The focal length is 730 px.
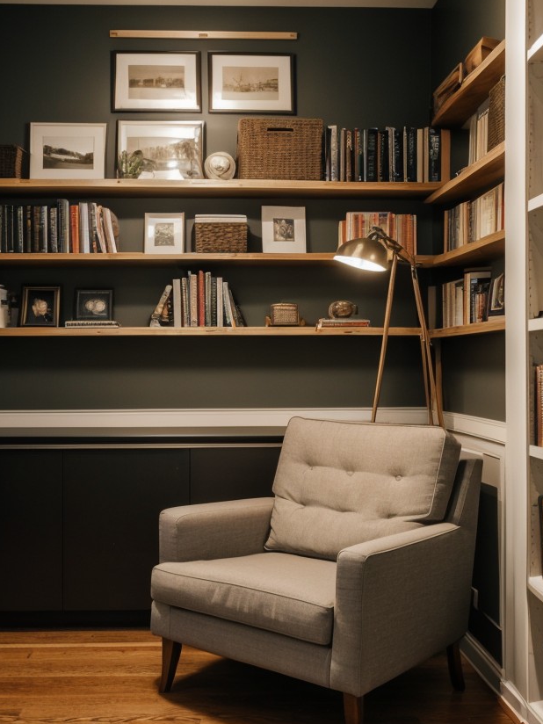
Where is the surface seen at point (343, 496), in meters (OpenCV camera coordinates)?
(0.26, 0.48, 2.58)

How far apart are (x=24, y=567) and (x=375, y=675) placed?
172cm

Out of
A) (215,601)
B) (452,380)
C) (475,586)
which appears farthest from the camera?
(452,380)

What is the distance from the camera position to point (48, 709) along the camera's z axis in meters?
2.38

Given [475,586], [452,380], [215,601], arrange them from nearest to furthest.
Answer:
[215,601] → [475,586] → [452,380]

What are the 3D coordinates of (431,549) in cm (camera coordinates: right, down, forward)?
(50, 58, 223)

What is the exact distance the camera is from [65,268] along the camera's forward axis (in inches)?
140

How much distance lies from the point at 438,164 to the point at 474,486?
1.61 meters

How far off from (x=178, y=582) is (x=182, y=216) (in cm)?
182

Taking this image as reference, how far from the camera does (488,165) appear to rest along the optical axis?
2.55 metres

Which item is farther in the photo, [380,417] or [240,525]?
[380,417]

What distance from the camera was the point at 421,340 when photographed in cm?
318

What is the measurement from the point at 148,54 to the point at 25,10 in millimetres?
634

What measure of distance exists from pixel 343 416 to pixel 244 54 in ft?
6.06

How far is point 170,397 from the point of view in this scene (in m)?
3.58

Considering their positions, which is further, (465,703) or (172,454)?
(172,454)

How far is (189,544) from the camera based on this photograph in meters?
2.52

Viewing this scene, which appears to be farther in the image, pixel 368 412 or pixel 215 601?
pixel 368 412

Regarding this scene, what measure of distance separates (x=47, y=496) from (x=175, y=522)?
34.5 inches

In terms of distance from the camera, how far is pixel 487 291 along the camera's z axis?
2781mm

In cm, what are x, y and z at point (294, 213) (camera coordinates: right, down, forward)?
(11, -72, 355)

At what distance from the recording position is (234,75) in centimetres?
359

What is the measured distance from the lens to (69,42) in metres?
3.60
